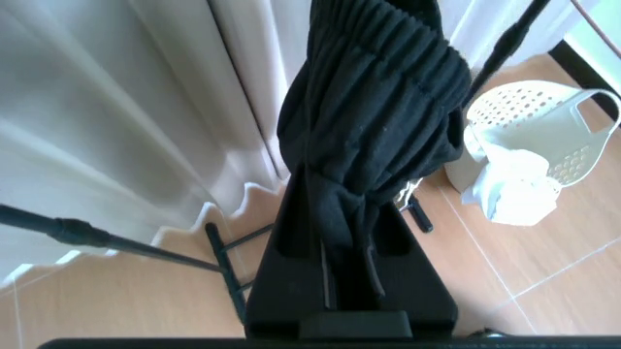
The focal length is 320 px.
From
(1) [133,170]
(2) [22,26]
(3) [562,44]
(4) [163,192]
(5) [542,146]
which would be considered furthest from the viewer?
(3) [562,44]

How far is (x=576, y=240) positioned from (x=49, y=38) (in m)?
1.651

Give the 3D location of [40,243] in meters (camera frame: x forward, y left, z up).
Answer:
(1.031, 0.879, -0.224)

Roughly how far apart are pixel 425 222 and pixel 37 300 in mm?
1537

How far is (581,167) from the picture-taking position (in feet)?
3.252

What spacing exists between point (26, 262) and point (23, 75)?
0.975 meters

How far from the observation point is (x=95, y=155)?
71.7 cm

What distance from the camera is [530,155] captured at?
0.993 m

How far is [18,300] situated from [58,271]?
0.166 metres

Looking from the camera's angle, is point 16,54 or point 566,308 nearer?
point 16,54

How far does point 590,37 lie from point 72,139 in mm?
1885

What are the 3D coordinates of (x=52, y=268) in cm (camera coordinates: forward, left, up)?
(126.3, 102.6, -37.2)

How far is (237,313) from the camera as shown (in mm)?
1151

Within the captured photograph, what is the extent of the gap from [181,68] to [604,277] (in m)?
1.542

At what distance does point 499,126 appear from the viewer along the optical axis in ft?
4.278

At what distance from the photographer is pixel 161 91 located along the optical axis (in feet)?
2.106

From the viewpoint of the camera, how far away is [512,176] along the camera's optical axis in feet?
3.058

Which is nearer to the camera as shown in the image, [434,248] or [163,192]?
[163,192]

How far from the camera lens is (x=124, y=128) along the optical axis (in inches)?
26.70

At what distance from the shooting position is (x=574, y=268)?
1.169 metres

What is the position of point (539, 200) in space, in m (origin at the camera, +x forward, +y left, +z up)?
(0.921, -0.673, -0.072)

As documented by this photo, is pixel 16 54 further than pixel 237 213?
No

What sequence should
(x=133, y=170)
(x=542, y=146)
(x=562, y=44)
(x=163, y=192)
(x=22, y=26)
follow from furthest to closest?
1. (x=562, y=44)
2. (x=542, y=146)
3. (x=163, y=192)
4. (x=133, y=170)
5. (x=22, y=26)
